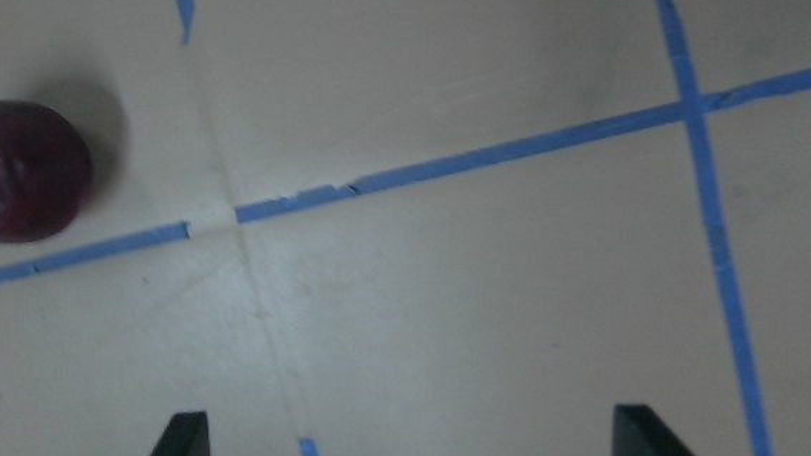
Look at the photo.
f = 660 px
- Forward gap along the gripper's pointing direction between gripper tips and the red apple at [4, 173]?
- 164 millimeters.
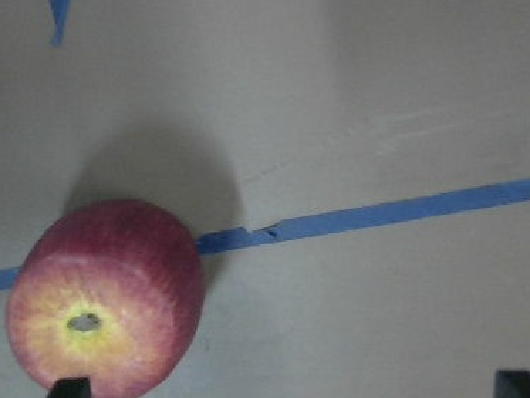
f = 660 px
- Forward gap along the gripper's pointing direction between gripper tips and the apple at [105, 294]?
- 80 millimeters.
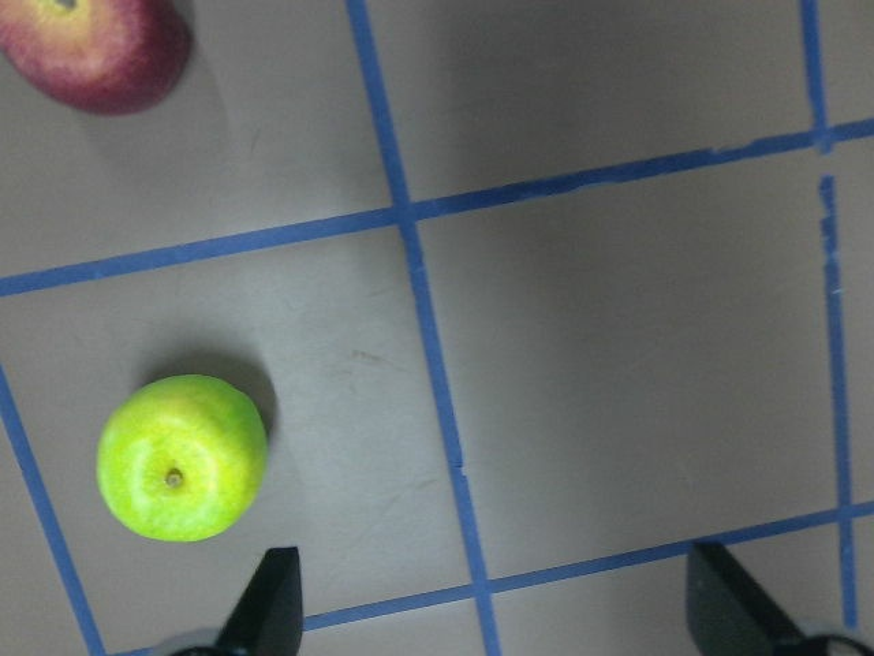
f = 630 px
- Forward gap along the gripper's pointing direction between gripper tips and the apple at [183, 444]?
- 135 millimeters.
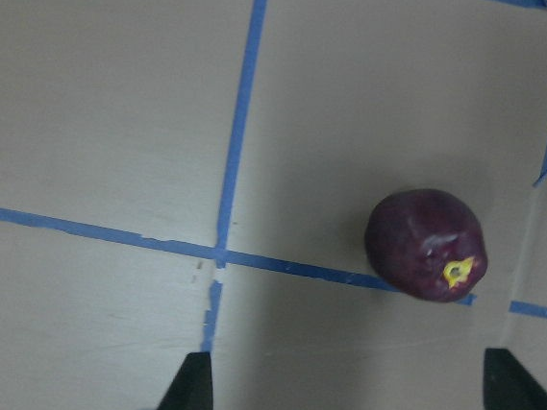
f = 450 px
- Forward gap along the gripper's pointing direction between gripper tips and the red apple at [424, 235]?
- 127 millimeters.
